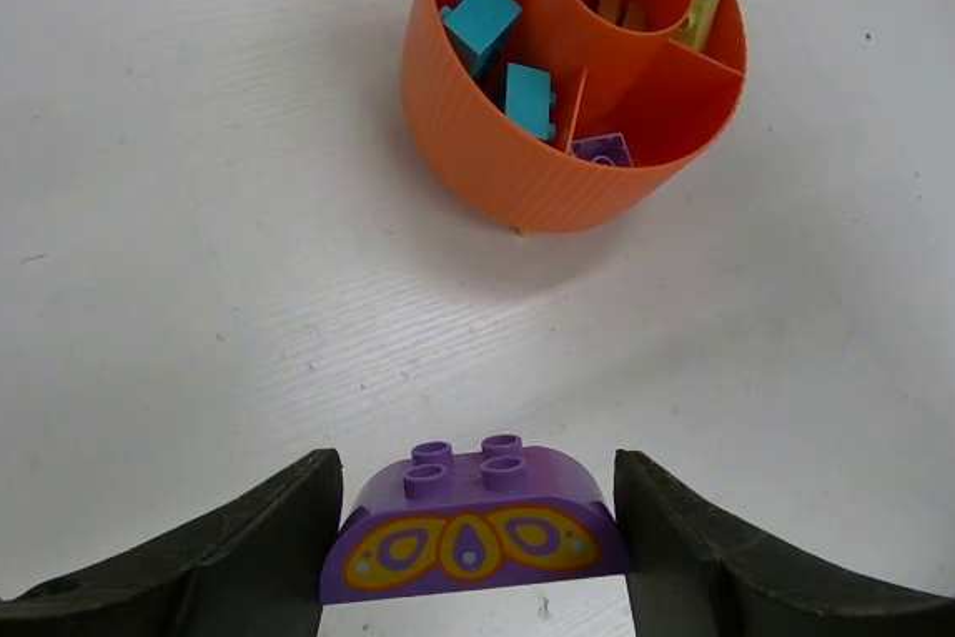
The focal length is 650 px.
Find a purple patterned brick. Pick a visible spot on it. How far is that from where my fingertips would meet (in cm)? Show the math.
Where the fingertips would meet: pixel (474, 464), depth ≈ 14.9 cm
Purple patterned brick: pixel (504, 516), depth ≈ 12.0 cm
Forward = object depth - fingertip depth = 12.0 - 14.9 = -2.9 cm
Right of the fingertips ≈ 0.7 cm
Down from the fingertips ≈ 0.6 cm
Distance = sqrt(forward^2 + right^2 + down^2) = sqrt((-2.9)^2 + 0.7^2 + 0.6^2) = 3.0 cm
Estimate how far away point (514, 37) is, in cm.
27.3
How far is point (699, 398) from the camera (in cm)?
36.9
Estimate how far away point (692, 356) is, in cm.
37.3
